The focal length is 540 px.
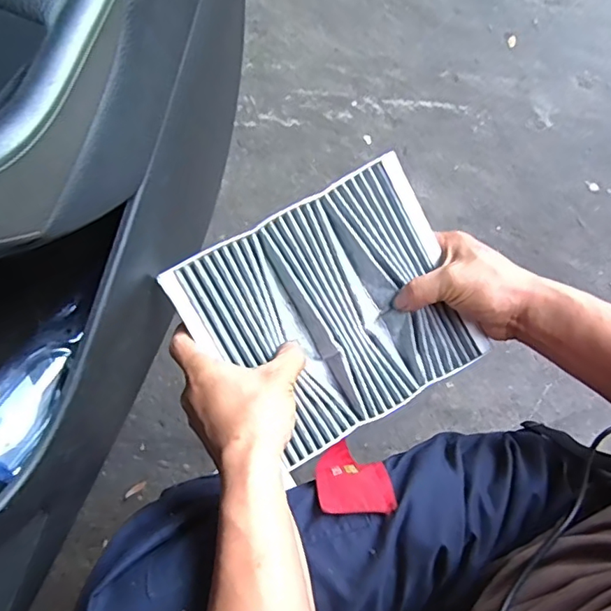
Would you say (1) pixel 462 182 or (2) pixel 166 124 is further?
(1) pixel 462 182

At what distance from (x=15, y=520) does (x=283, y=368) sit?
22.7 cm

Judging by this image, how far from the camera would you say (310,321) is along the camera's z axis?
0.502 metres

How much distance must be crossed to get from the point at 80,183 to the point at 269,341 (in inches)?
8.09

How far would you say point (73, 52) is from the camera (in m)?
0.323

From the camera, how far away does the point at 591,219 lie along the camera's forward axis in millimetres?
1194

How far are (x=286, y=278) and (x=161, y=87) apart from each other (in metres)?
0.177

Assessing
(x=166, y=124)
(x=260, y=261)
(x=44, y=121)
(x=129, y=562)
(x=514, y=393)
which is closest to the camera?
(x=44, y=121)

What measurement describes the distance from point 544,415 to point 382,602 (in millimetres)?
673

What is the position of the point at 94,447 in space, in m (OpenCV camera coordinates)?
(-0.185, 0.126, 0.465)

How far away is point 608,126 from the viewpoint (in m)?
1.346

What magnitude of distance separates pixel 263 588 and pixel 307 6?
5.137 feet

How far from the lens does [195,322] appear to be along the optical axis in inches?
18.56

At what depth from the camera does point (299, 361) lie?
454 mm

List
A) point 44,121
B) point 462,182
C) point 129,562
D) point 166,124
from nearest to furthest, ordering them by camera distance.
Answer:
point 44,121, point 129,562, point 166,124, point 462,182

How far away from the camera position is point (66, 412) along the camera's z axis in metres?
0.411

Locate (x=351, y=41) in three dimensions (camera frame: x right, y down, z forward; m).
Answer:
(0.120, -0.651, 1.479)

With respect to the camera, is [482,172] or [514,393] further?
[482,172]

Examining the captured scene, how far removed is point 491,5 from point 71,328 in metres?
1.538

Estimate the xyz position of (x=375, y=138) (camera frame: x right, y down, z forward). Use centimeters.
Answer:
(16.4, -37.4, 131.7)

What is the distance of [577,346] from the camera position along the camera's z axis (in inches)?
16.99

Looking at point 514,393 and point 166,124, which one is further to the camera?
point 514,393

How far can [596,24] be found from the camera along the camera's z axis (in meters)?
1.541
